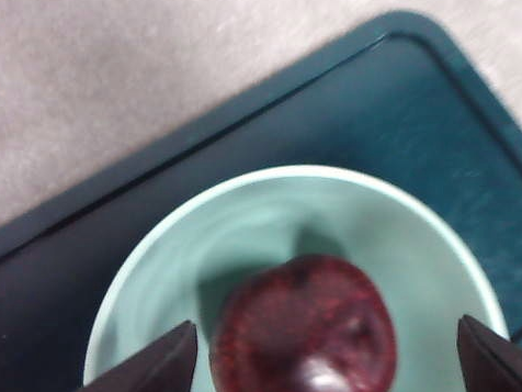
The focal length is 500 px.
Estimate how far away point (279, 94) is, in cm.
22.4
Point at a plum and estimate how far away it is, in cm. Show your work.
Location: (303, 348)
Endpoints: (218, 391), (389, 315)
Span in the image = √((389 − 218)² + (391 − 315)²) = 187 px
True span ≈ 6.0 cm
Distance from the camera = focal length × true span / span in the image = 500 × 6.0 / 187 = 16.0 cm
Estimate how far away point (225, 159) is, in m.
0.214
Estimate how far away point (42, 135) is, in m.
0.205
